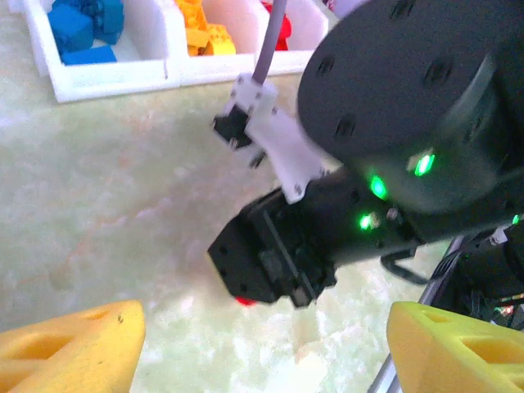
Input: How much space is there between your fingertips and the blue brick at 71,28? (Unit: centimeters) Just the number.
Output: 34.9
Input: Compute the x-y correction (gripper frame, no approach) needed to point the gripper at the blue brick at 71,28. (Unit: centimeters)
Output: left 19.5, then up 6.4
